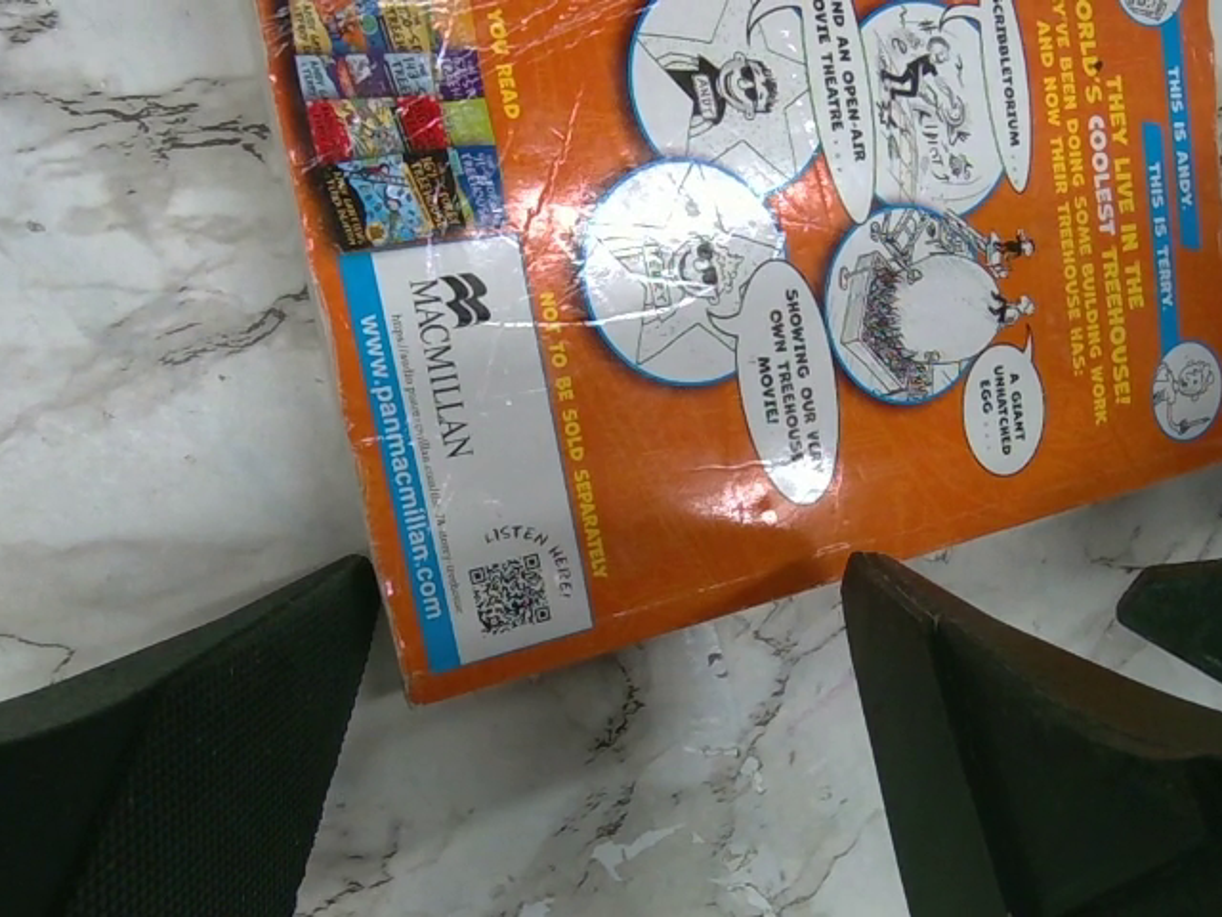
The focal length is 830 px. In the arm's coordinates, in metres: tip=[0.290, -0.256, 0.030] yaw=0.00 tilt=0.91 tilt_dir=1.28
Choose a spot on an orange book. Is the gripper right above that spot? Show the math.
Orange book: pixel (768, 258)
Going straight down, the gripper lands at: (609, 571)
Gap right in the picture: about 0.027 m
Gap up in the picture: about 0.056 m
Picture right, in the arm's axes = (cos(yaw), sin(yaw)) = (cos(0.00), sin(0.00)) = (1.000, 0.000)
Picture up, in the arm's axes = (-sin(yaw), cos(yaw)) = (0.000, 1.000)
Move = gap right * picture right + gap up * picture up = 0.027 * (1.000, 0.000) + 0.056 * (0.000, 1.000) = (0.027, 0.056) m
Target = tip + move = (0.290, -0.256) + (0.027, 0.056) = (0.317, -0.200) m
Distance to move = sqrt(0.027^2 + 0.056^2) = 0.062 m
Lined up (within 0.02 m)? 0.062 >= 0.02, so no
